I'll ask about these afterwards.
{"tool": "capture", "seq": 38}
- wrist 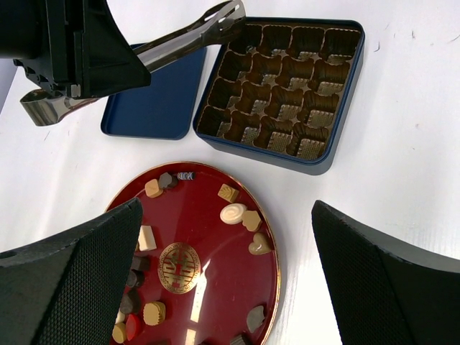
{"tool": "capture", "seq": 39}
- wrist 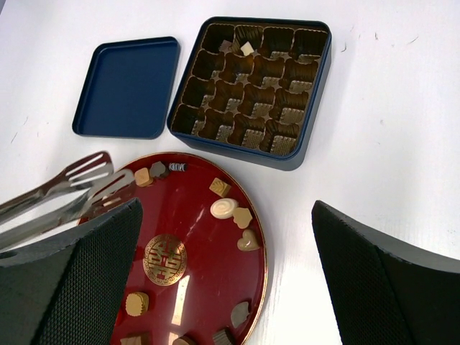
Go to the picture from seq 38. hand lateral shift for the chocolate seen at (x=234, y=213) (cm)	0.6 right
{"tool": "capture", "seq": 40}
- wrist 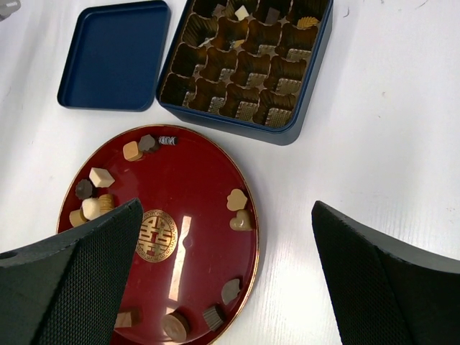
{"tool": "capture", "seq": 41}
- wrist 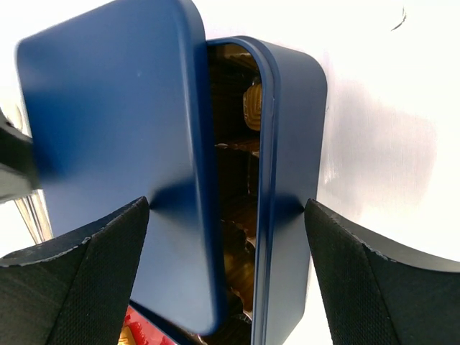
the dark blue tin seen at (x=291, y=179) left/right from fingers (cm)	3.1 right
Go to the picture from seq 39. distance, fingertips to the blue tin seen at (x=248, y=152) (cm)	19.8
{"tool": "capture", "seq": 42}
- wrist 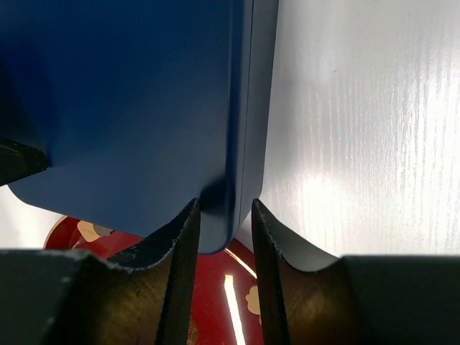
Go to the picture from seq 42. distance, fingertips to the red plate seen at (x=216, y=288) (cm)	13.5
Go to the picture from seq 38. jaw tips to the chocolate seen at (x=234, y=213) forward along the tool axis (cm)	11.7
